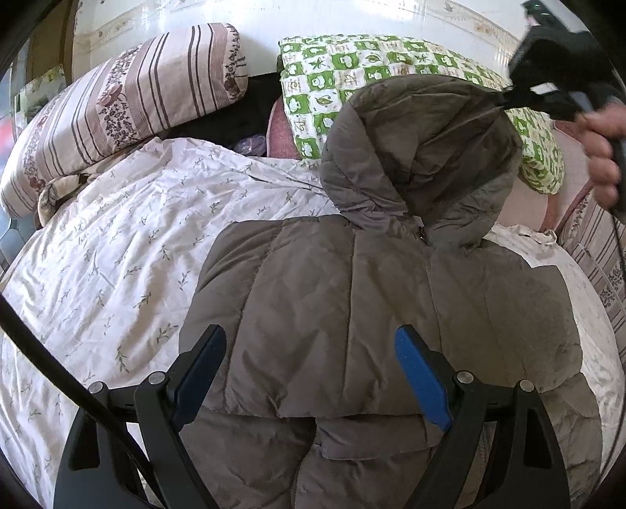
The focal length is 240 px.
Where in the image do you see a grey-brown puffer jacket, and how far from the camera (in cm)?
(352,305), 15.8 cm

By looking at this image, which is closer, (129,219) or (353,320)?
(353,320)

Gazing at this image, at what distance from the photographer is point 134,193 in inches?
13.09

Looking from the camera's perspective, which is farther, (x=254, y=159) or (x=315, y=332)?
(x=254, y=159)

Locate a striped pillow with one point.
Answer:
(117,102)

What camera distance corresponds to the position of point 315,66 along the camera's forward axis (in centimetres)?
30.7

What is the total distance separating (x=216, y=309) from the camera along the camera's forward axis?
6.31 inches

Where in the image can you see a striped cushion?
[598,250]

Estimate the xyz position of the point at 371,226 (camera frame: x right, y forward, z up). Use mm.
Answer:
(75, 296, 44)

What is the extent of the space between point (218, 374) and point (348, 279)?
0.368 feet

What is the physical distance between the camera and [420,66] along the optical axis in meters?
0.277

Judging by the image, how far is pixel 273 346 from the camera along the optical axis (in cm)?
14.1

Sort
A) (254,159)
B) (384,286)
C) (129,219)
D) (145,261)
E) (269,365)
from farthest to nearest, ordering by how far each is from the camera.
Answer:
1. (254,159)
2. (129,219)
3. (145,261)
4. (384,286)
5. (269,365)

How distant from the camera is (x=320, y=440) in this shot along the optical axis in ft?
0.419

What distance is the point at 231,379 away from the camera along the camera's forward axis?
129mm

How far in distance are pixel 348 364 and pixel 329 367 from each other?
0.037 ft

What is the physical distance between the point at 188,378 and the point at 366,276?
14.1 cm

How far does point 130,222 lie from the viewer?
0.290 m

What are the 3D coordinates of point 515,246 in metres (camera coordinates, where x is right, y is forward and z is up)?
(0.440, 0.380, 0.031)

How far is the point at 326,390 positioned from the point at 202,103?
1.634 feet
